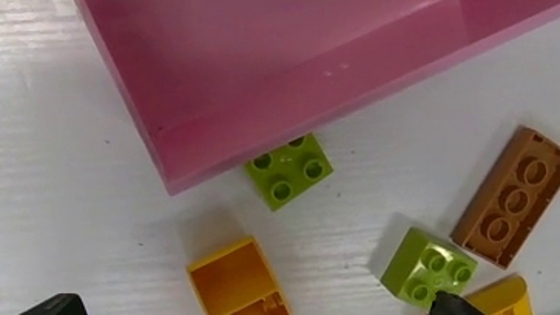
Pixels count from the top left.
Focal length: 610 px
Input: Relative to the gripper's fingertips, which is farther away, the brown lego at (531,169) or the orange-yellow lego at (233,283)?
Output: The brown lego.
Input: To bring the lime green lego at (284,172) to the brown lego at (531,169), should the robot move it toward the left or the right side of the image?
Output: Right.
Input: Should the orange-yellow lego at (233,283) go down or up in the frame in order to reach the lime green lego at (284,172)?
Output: Up.
